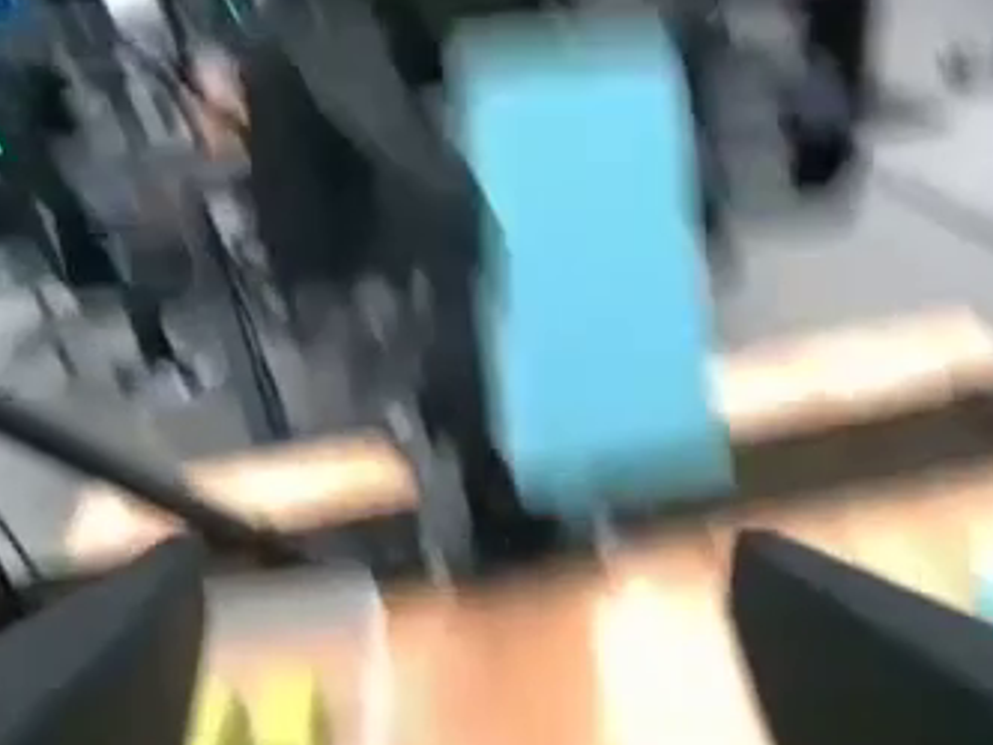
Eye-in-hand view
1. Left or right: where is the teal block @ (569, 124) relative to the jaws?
Right.
